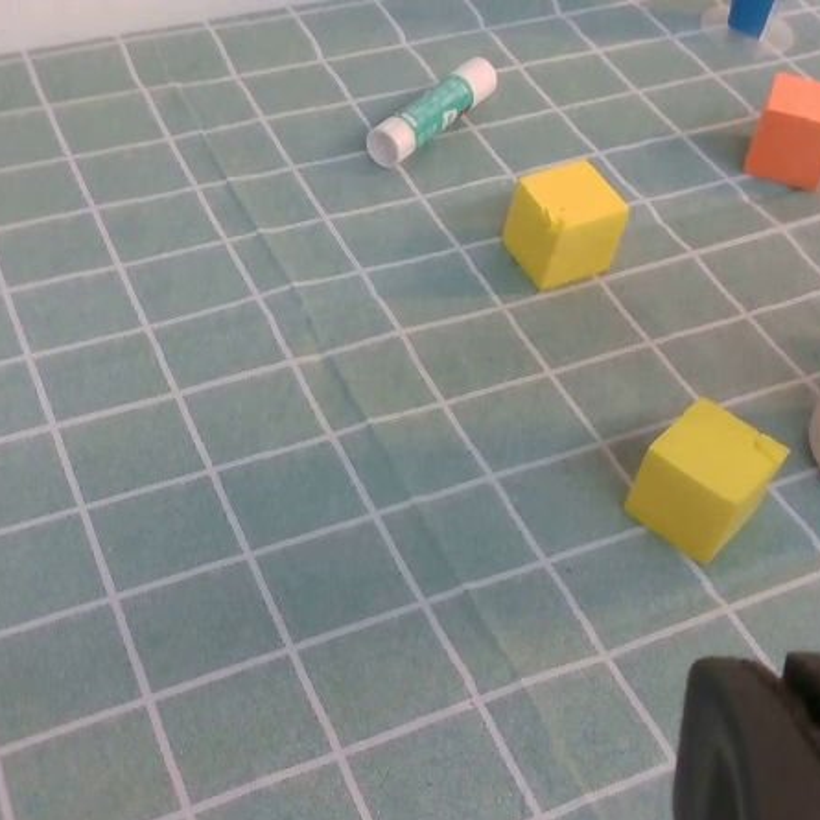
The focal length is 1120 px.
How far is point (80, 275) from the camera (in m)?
0.470
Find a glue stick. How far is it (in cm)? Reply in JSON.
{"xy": [437, 109], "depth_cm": 53.5}
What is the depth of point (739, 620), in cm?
38.0
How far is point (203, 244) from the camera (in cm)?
48.7
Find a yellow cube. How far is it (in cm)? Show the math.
Pixel: (702, 480)
Edges: (664, 537), (741, 420)
Size in the image = √((741 − 664)² + (537 − 420)²) = 140 px
True size ≈ 4.8 cm
Distance = focal length × true size / size in the image = 1120 × 4.8 / 140 = 38.4 cm
